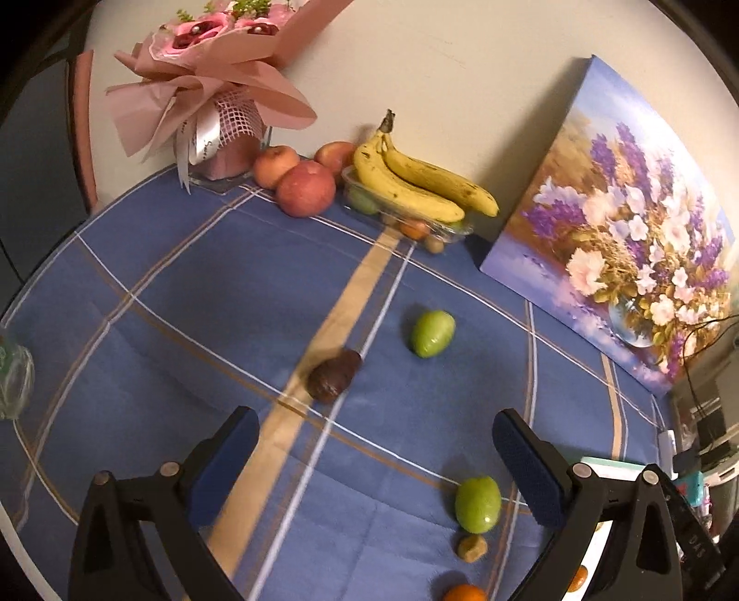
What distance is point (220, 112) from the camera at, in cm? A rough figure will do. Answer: 20cm
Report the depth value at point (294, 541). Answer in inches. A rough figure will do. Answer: 6in
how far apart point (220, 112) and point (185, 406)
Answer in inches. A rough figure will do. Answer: 11in
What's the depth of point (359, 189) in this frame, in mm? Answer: 330mm
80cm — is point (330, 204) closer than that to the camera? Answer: yes
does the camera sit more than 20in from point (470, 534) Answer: no
